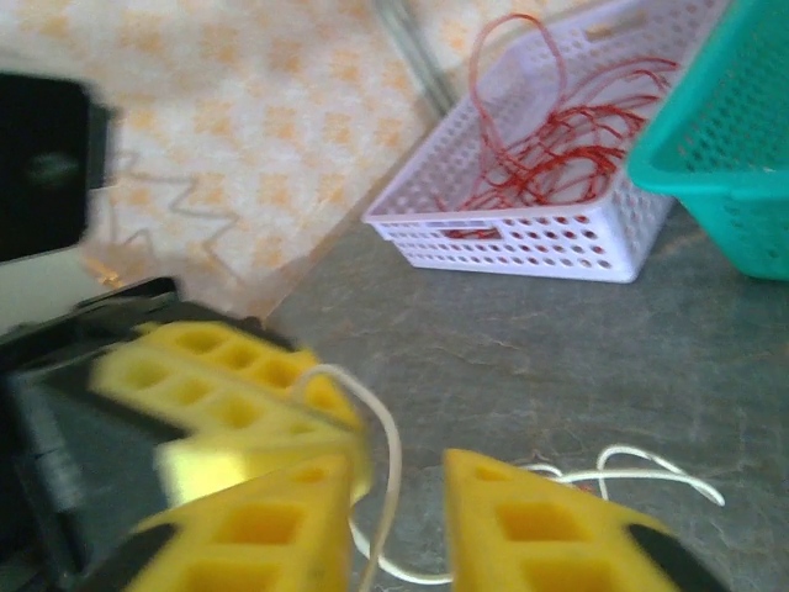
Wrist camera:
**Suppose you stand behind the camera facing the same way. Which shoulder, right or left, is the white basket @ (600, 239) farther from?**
Left

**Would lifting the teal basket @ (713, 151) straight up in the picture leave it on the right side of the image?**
Yes

